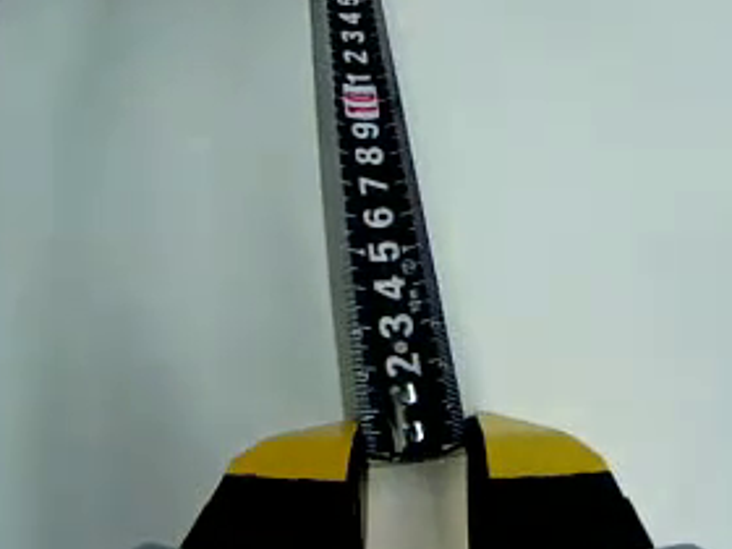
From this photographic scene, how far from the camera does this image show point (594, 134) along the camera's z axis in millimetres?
163

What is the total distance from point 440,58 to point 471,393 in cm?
11.3

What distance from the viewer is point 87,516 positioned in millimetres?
134

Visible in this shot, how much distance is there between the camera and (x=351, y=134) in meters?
0.16

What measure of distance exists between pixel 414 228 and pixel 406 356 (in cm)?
3.4

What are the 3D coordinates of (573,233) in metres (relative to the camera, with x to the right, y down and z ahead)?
(0.060, -0.010, 0.152)

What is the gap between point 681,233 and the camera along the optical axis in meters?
0.15

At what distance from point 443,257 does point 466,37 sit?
0.09 m

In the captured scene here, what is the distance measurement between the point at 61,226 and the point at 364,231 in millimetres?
107

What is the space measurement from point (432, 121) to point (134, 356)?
11.7cm

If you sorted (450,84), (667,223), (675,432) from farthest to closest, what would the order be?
(450,84) > (667,223) > (675,432)

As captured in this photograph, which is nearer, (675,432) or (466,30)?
(675,432)

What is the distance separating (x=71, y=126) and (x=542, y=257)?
0.565 ft

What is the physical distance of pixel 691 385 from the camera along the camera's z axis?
0.13 m

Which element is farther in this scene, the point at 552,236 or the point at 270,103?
the point at 270,103

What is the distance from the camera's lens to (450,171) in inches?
6.43

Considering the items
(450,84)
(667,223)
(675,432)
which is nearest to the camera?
(675,432)

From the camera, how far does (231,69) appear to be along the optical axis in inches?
7.36

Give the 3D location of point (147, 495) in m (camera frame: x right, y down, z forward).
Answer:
(-0.059, 0.062, 0.135)

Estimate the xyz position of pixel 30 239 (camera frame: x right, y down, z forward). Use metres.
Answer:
(-0.117, -0.007, 0.168)

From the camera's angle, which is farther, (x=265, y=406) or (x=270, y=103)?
(x=270, y=103)

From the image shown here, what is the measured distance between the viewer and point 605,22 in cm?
18.1

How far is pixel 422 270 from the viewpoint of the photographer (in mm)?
137
